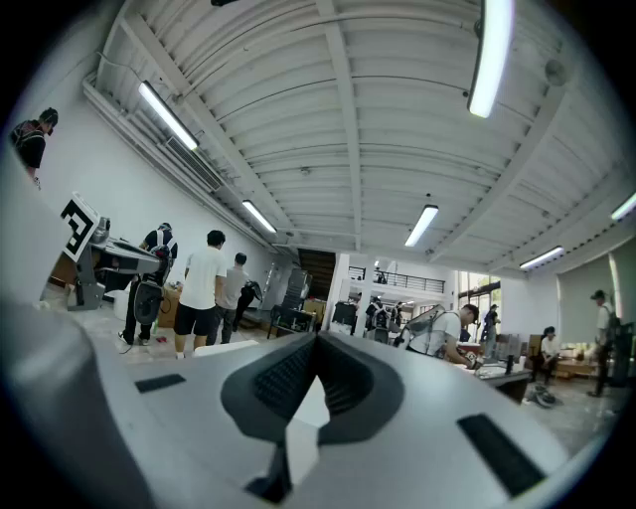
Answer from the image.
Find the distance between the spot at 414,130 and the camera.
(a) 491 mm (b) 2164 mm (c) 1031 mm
(c)

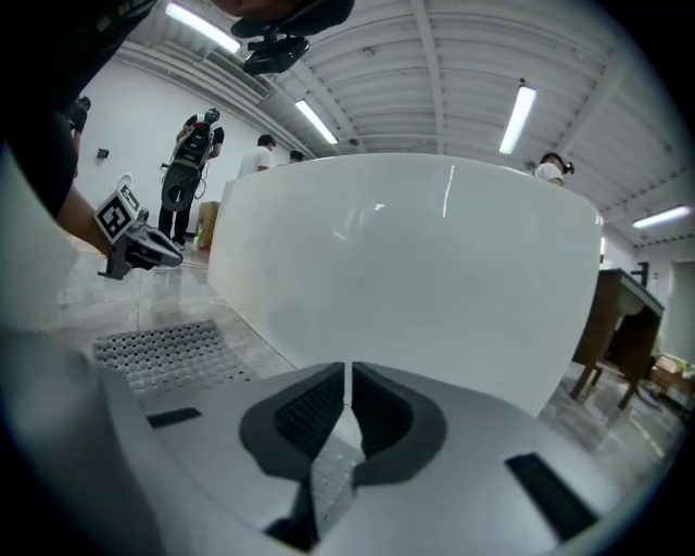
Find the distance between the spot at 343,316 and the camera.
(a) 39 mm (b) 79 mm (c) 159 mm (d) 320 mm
(d)

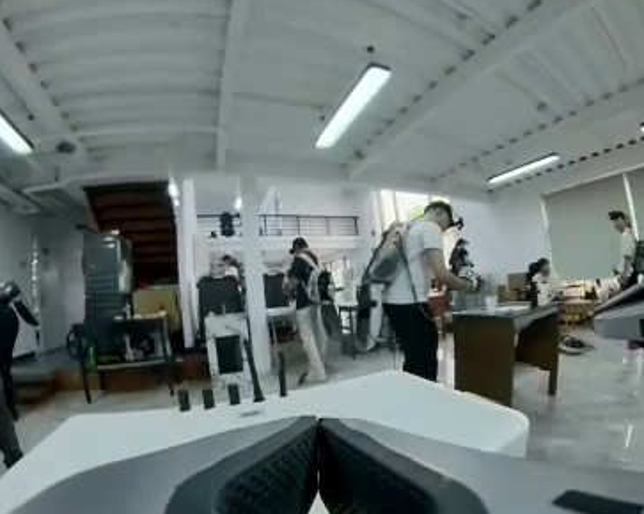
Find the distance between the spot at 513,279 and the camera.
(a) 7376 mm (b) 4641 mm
(b)

